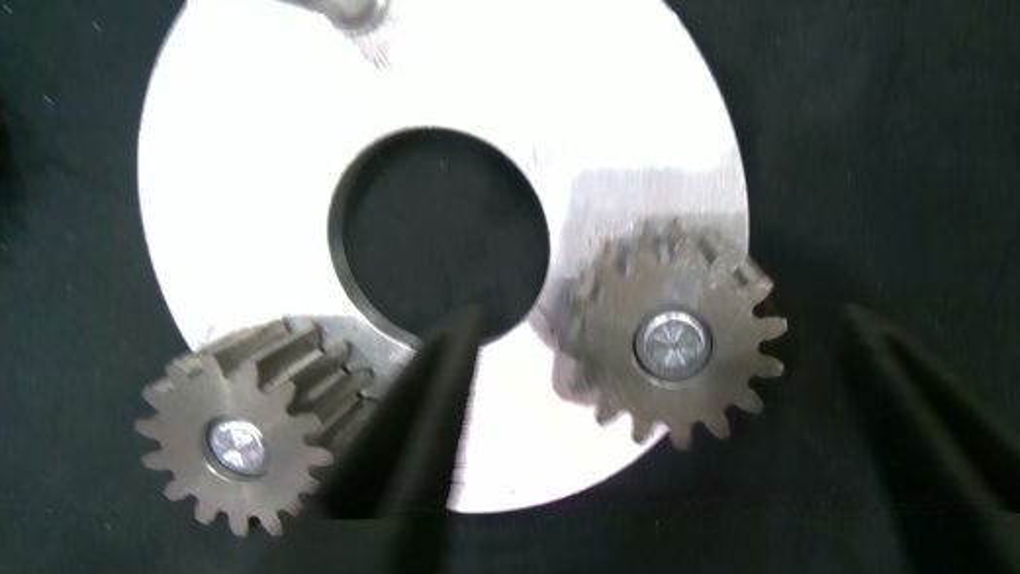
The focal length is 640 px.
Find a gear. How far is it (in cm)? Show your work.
Location: (255, 400)
Edge pixels: (187, 497), (314, 326)
Size in the image = sqrt((314 - 187)^2 + (497 - 326)^2) = 213 px
Actual size ≈ 4.5 cm
Distance from the camera = focal length * actual size / size in the image = 640 * 4.5 / 213 = 13.5 cm
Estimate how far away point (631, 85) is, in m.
0.13
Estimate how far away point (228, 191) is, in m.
0.14
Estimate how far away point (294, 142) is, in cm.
14.0
